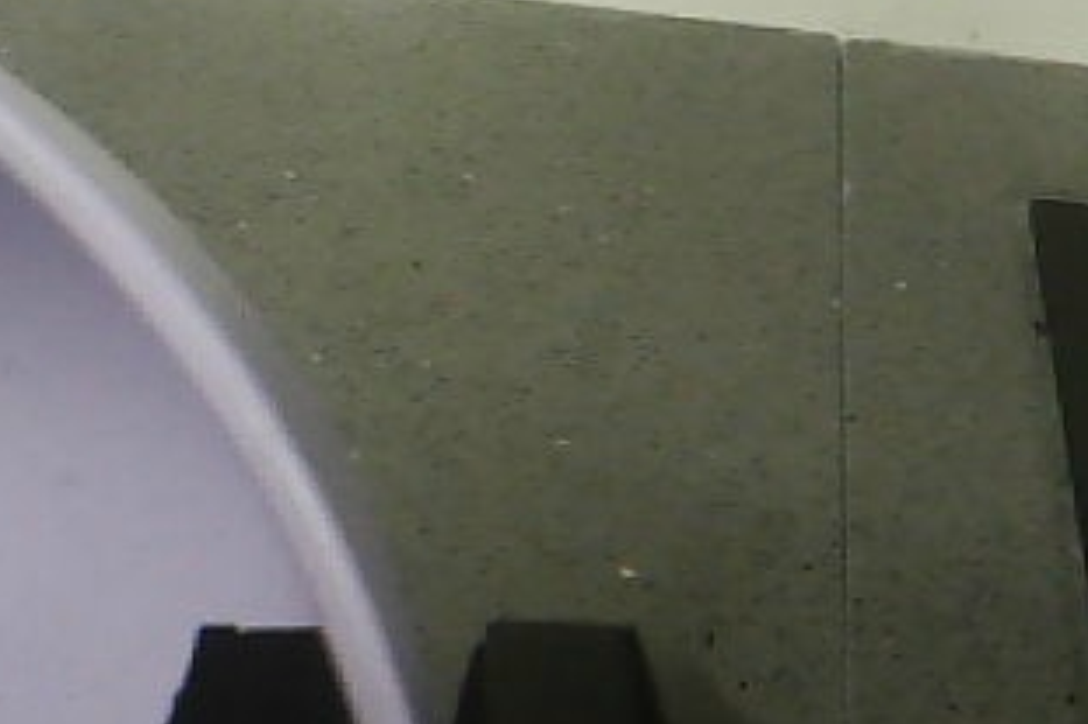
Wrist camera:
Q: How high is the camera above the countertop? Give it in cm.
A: The camera is at 31.9 cm.
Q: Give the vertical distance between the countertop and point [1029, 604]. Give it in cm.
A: It's 0.0 cm up.
